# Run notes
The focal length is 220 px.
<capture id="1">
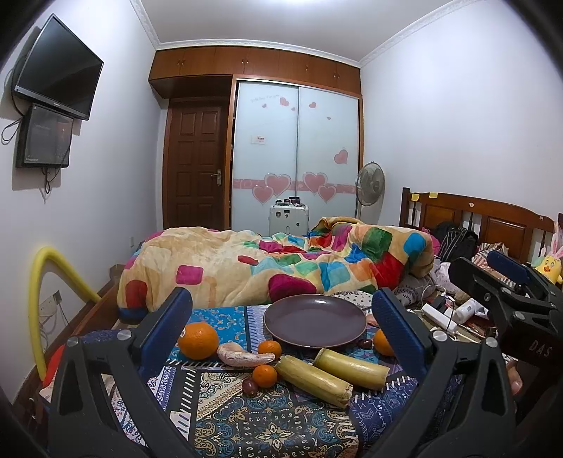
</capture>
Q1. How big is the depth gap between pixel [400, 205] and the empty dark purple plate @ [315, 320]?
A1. 4.6 ft

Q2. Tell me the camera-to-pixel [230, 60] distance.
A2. 6.1 ft

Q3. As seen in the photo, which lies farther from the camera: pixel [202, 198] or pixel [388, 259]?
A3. Pixel [202, 198]

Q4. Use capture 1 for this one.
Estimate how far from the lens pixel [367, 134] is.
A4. 7.4 ft

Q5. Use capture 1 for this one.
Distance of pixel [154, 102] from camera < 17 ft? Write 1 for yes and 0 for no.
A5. 1

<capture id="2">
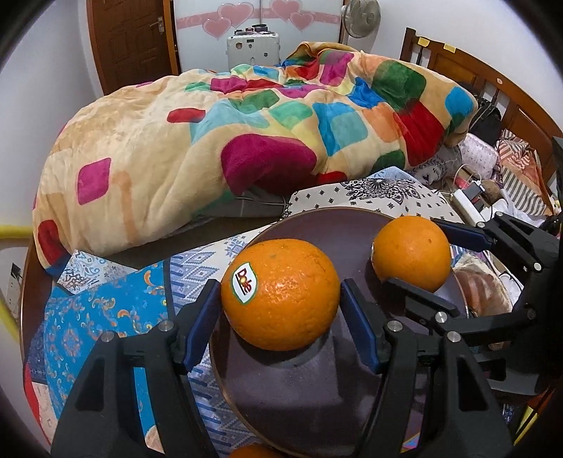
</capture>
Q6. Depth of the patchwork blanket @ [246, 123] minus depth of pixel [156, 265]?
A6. 0.5 ft

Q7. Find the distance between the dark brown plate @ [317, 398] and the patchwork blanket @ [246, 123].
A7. 1.2 ft

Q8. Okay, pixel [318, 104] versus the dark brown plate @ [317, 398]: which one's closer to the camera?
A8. The dark brown plate @ [317, 398]

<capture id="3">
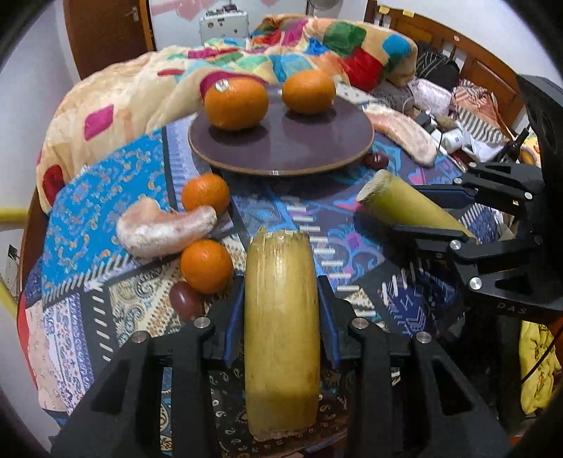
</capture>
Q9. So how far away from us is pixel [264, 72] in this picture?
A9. 1.4 ft

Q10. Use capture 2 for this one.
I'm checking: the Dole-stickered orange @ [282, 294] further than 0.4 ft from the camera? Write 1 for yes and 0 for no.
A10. 0

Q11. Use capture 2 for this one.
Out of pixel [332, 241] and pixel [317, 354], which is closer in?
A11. Pixel [317, 354]

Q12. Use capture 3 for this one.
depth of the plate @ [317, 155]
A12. 0.6 ft

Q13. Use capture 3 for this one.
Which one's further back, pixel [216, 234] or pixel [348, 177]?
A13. Pixel [348, 177]

